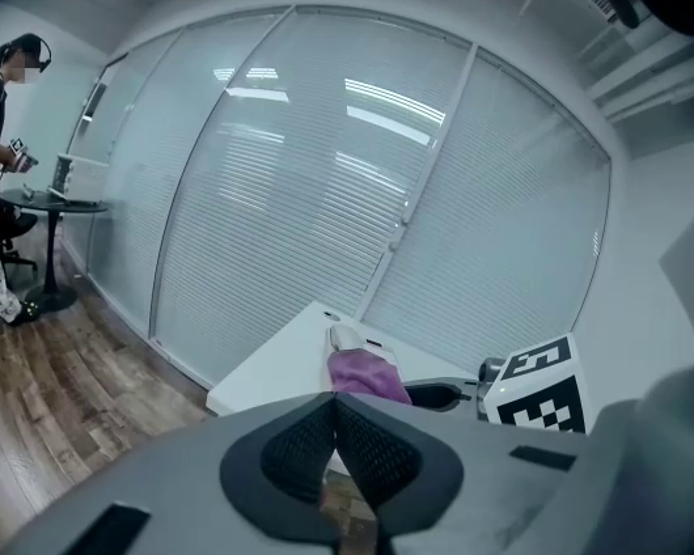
**How far does the cloth at (364, 375) lie from the point of view of this shot? A rough figure will do.**
211 mm

**What distance separates the cloth at (364, 375) from the spot at (477, 340)? A rough figure will do.**
798 mm

**Range to the spot at (212, 372)? A rough figure will do.**
883 mm

